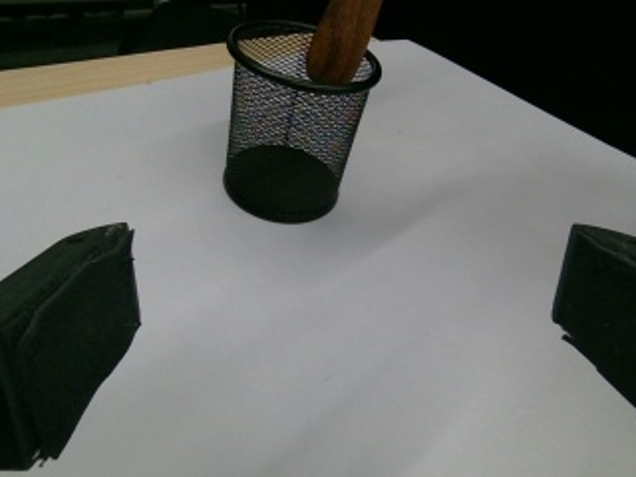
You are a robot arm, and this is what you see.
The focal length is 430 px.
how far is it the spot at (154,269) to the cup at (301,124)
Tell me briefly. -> Straight-line distance, the spot at (154,269) to the cup at (301,124): 115 millimetres.
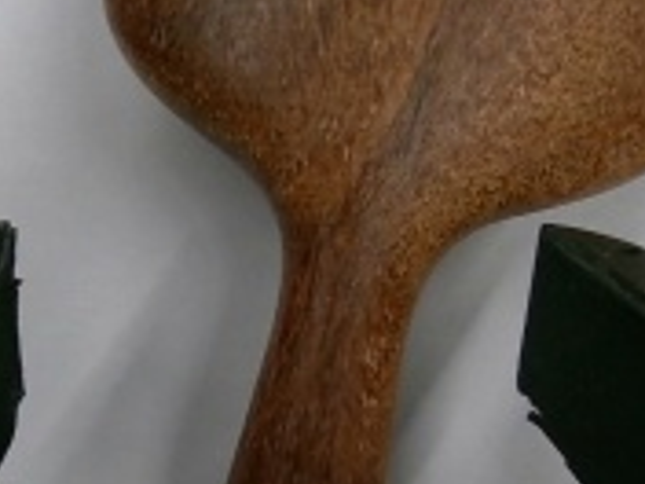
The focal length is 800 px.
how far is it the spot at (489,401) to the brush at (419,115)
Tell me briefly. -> Straight-line distance, the spot at (489,401) to the brush at (419,115): 54 millimetres.
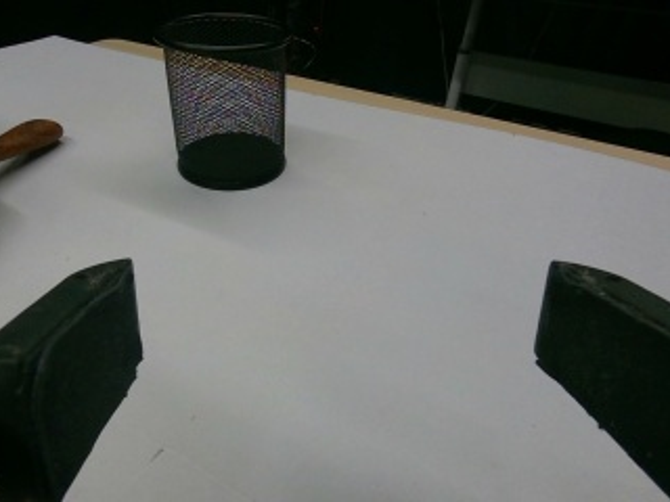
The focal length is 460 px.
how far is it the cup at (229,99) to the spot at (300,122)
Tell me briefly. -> Straight-line distance, the cup at (229,99) to the spot at (300,122): 145 millimetres.
